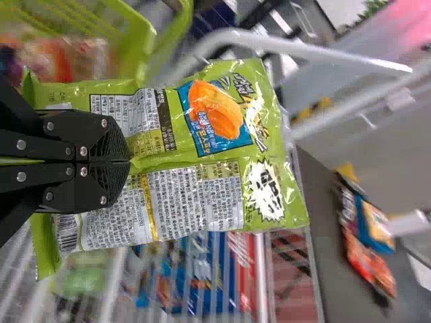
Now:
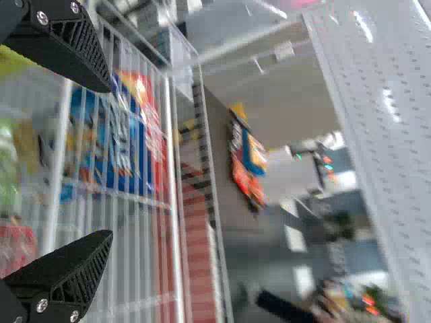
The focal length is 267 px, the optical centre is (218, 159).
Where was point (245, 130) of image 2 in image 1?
[358, 197]
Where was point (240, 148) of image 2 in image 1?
[353, 220]
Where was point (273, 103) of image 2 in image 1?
[392, 161]
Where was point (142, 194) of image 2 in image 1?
[221, 312]
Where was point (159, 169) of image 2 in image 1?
[245, 276]
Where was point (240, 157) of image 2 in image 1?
[355, 231]
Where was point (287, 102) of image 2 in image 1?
[412, 159]
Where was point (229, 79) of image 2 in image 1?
[333, 138]
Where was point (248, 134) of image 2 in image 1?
[363, 201]
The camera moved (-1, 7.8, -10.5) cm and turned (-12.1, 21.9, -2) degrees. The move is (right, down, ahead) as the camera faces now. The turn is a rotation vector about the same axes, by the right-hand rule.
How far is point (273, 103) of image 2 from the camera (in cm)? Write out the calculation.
Same point in image 1: (392, 161)
Lens distortion: small
Corrected for the turn = (392, 161) rotated by (12.1, -21.9, 2) degrees = (273, 111)
Shift in y = 111 − 103 = 8 px, too small to triangulate
Depth by eye ≈ 178.3 cm
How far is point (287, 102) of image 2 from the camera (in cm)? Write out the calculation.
Same point in image 1: (412, 159)
Lens distortion: small
Corrected for the turn = (412, 159) rotated by (12.1, -21.9, 2) degrees = (288, 110)
Shift in y = 110 − 102 = 8 px, too small to triangulate
Depth by eye ≈ 176.7 cm
